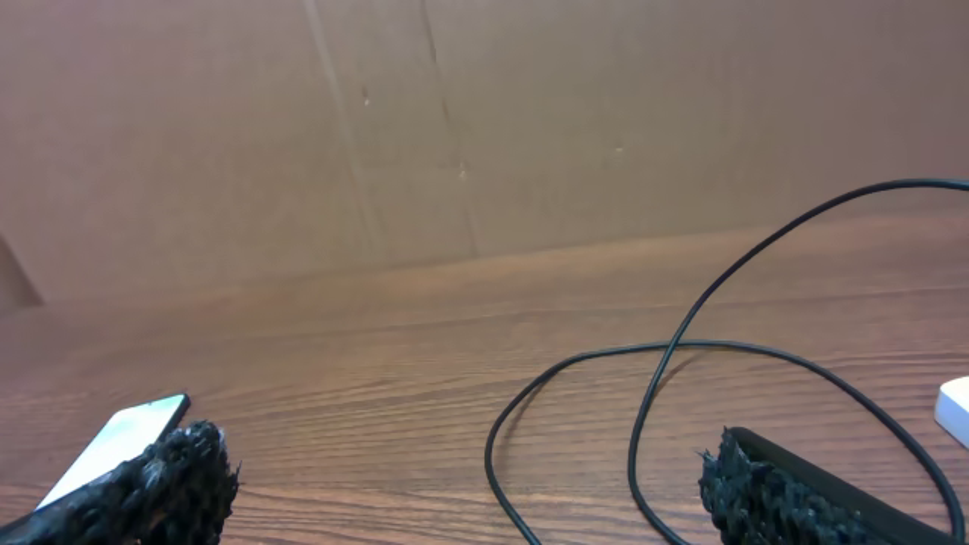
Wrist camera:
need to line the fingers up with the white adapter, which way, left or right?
Should be right.
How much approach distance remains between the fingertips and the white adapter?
Something like 15.6 cm.
